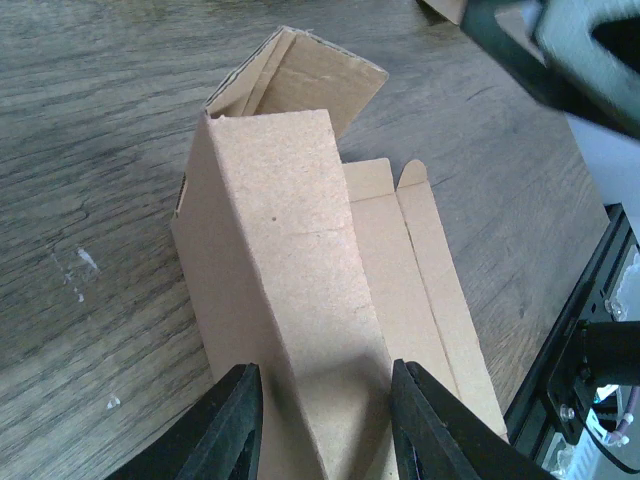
So how far away from us is the surface at (545, 346) in this picture in mm? A rough figure will do.
=> 391
What is the distance between the camera and the surface at (51, 54) in mm? A rough figure will do.
=> 183
Tell which is farther away: the surface at (85, 451) or the surface at (540, 313).
=> surface at (540, 313)
What distance is the surface at (418, 63) from the camera at in mm? A rough figure will do.
=> 362
Which of these is closer to the viewer: the surface at (401, 395) or the surface at (381, 51)?
=> surface at (401, 395)
Any idea how far the surface at (418, 63) is from the surface at (51, 54) in mm? A rough figure will do.
=> 291
